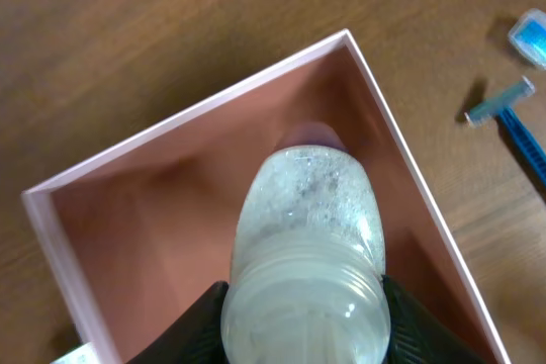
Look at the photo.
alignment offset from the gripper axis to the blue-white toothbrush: 163 mm to the right; 62 mm up
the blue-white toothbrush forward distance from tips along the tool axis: 180 mm
